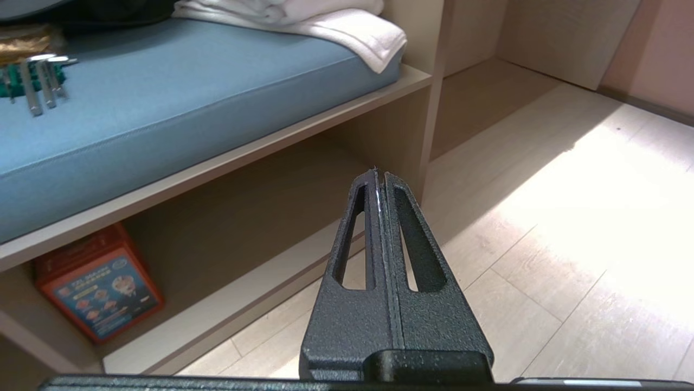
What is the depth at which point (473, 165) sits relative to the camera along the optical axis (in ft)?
3.96

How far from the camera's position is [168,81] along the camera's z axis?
51.8cm

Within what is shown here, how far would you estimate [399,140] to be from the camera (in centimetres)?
92.3

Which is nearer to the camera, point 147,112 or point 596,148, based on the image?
point 147,112

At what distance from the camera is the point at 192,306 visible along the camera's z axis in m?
0.74

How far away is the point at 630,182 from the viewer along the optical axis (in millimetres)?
1142

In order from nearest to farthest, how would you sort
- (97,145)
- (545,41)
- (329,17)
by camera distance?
(97,145) < (329,17) < (545,41)

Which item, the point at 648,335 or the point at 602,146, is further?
the point at 602,146

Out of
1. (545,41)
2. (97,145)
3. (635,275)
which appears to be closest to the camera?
(97,145)

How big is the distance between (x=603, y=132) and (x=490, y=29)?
71.6cm

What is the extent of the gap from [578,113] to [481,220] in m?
0.82

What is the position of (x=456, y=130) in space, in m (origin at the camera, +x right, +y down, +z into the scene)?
(0.421, -0.258, 1.358)

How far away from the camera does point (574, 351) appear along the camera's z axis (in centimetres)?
74.4

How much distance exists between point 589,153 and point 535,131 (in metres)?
0.20

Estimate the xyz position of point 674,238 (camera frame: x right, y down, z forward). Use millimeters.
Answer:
(917, 115, 978)

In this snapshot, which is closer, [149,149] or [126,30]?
[149,149]

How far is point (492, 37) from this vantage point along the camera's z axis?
1737 millimetres

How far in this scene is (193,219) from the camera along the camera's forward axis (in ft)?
3.00

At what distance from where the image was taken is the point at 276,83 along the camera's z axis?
1.814 ft

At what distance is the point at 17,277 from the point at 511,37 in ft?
6.56

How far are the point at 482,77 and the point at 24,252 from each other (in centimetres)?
174.4

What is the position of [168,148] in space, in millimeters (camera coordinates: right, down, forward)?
(-247, -68, 489)

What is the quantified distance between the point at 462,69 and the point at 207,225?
4.665ft
